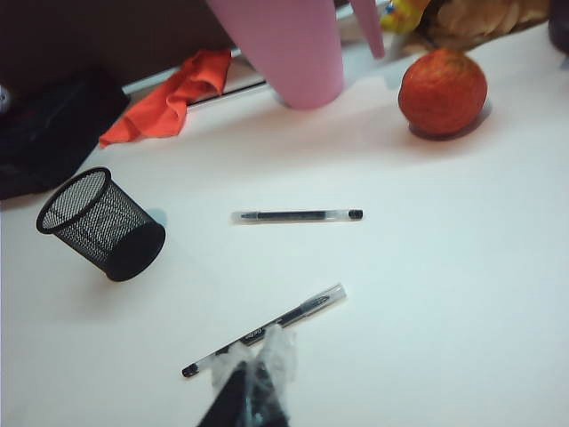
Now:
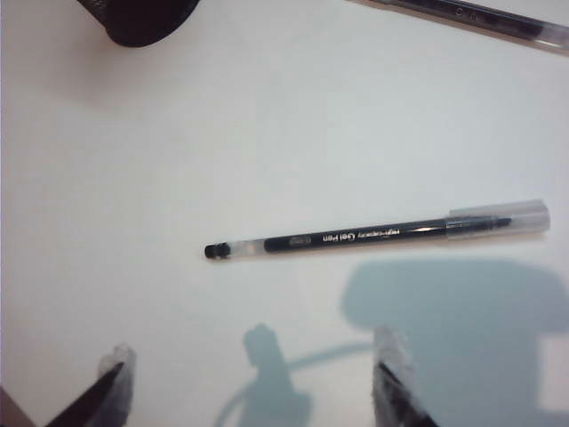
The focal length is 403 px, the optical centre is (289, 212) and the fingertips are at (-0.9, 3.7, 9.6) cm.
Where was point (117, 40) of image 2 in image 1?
[114, 277]
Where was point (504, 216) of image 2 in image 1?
[324, 294]
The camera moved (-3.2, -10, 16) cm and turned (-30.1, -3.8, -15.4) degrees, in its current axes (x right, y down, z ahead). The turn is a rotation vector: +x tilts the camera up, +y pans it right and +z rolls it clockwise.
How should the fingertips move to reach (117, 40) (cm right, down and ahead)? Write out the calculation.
In image 1: (114, 277)
Lens distortion: small
Corrected for the turn = (114, 277) rotated by (30.1, 3.8, 15.4) degrees = (150, 11)
Disparity in x = 150 - 117 = 33 px
Pixels from centre = 150 - 289 = -139 px
Depth = (focal length × move right - pixels from centre × move ahead) / disparity = (403 × (-3.2) - (-139) × 16) / 33 = (-1289.6 - (-2224)) / 33 = 934.4 / 33 = 28.3 cm
Right of the camera ≈ -11.9 cm
Down from the camera ≈ -11.9 cm
Offset = (right, down, depth) - fingertips = (-11.9, -11.9, 28.3) - (-0.9, 3.7, 9.6) = (-11.0, -15.6, 18.7) cm
Is that point where the fingertips would close? no
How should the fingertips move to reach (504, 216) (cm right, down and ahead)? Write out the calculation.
In image 1: (324, 294)
Lens distortion: small
Corrected for the turn = (324, 294) rotated by (30.1, 3.8, 15.4) degrees = (358, 90)
Disparity in x = 358 - 504 = -146 px
Pixels from centre = 358 - 289 = 69 px
Depth = (focal length × move right - pixels from centre × move ahead) / disparity = (403 × (-3.2) - 69 × 16) / (-146) = (-1289.6 - 1104) / (-146) = -2393.6 / (-146) = 16.4 cm
Right of the camera = (x - centre x) × depth / focal length = (504 - 289) × 16.4 / 403 = 8.7 cm
Down from the camera = (y - centre y) × depth / focal length = (216 - 212) × 16.4 / 403 = 0.2 cm
Offset = (right, down, depth) - fingertips = (8.7, 0.2, 16.4) - (-0.9, 3.7, 9.6) = (9.6, -3.5, 6.8) cm
Is that point where the fingertips would close? no
